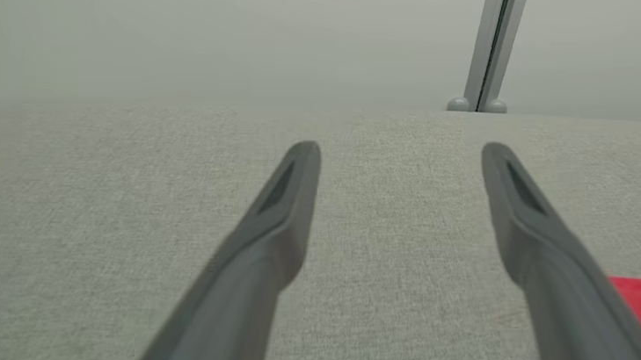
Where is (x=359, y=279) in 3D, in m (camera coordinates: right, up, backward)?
(0.023, -0.055, -0.249)

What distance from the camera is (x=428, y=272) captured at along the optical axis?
0.250 m

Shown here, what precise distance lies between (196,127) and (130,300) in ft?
0.608

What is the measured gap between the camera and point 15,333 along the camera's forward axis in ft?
0.773

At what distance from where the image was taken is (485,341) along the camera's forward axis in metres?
0.215

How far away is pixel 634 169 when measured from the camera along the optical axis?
0.329 m

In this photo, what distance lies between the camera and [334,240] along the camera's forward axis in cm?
27.4

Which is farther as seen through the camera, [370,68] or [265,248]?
[370,68]

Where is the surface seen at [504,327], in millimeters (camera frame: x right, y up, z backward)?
(96, -78, -220)

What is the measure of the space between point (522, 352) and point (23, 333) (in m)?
0.238

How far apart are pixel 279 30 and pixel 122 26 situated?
0.771 feet

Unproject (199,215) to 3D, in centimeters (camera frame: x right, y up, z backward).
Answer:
(-7.4, -2.1, -29.6)

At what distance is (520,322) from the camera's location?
221 mm

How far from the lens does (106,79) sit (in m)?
0.761

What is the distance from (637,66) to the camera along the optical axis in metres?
0.659

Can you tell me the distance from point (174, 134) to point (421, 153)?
0.206 m

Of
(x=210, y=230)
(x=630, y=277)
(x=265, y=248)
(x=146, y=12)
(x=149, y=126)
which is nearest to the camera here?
(x=265, y=248)

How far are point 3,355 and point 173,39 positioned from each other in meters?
0.574

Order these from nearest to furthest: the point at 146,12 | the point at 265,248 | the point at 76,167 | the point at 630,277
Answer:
the point at 265,248
the point at 630,277
the point at 76,167
the point at 146,12

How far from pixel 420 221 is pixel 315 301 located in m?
0.089

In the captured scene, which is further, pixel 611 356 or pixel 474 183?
pixel 474 183

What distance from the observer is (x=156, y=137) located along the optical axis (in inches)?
15.02
